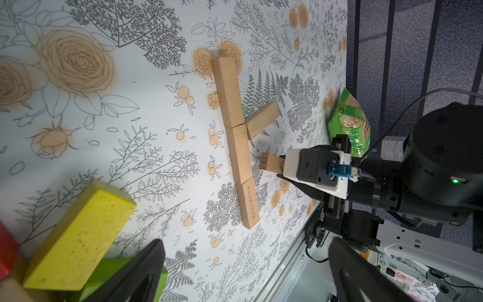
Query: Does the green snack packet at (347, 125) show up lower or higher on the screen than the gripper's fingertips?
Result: Higher.
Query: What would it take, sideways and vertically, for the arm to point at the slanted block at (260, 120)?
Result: Right: 25 mm, up: 12 mm.
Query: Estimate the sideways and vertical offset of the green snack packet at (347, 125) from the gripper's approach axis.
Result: Right: 261 mm, down: 52 mm.
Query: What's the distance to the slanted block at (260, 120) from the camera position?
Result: 249 mm.
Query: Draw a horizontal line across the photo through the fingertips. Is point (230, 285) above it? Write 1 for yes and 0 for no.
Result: 0.
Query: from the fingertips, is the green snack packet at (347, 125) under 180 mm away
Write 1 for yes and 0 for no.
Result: 0
